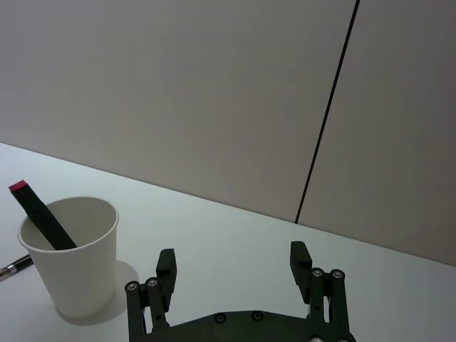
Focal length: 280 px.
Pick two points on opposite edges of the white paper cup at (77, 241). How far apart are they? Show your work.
Physical span ≈ 12.6 cm
Opposite edges: (55, 201), (109, 300)
Span in the image = √((109 - 55)² + (300 - 201)²) = 113 px
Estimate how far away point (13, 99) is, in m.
0.567
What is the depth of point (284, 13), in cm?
36.1
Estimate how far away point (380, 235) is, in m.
0.456
